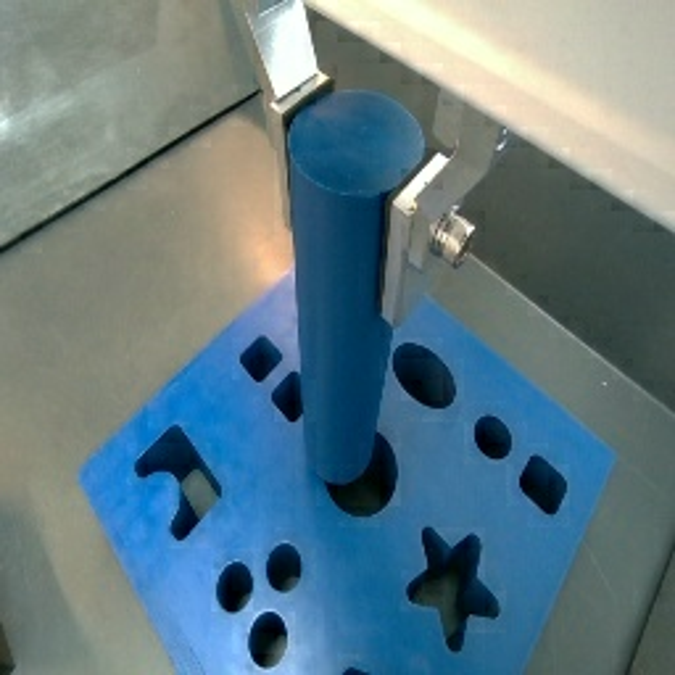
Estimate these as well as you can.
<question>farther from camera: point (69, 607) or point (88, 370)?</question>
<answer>point (88, 370)</answer>
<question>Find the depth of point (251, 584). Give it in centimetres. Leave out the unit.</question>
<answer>23.0</answer>
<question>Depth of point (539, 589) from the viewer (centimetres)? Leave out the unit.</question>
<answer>21.0</answer>
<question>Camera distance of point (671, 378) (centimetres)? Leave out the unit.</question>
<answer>30.6</answer>
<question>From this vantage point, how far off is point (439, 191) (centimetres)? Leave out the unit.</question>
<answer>10.6</answer>
